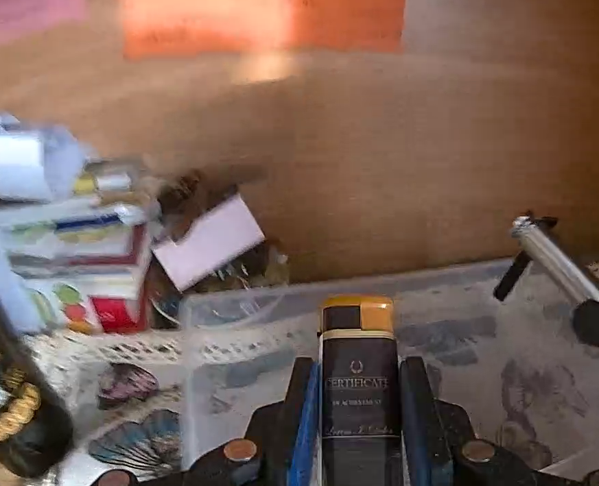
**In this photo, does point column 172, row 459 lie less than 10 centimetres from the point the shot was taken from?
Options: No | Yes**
No

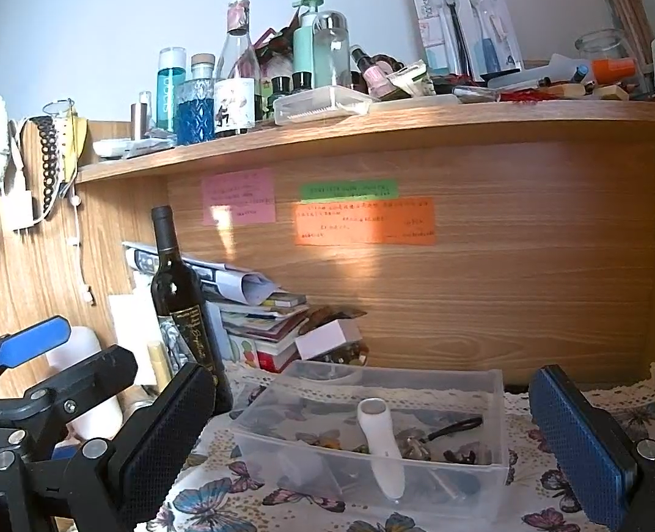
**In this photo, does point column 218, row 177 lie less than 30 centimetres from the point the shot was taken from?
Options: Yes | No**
No

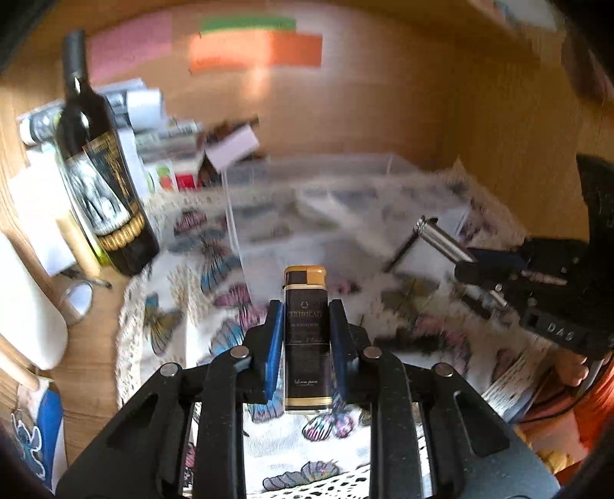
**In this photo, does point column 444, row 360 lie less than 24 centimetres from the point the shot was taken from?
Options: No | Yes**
Yes

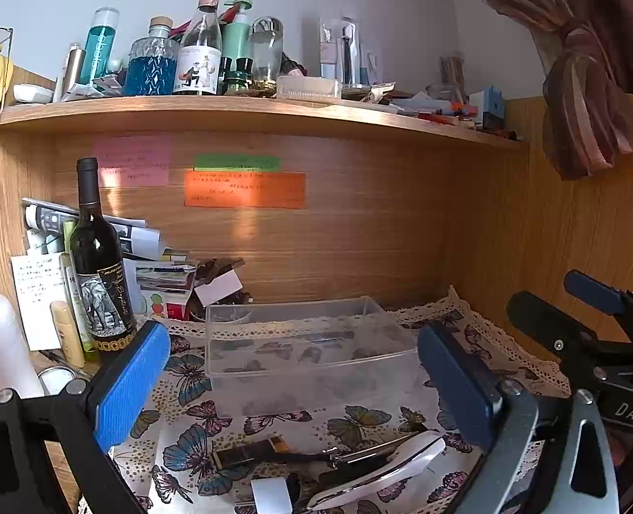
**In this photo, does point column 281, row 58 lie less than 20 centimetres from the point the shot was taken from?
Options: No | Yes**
No

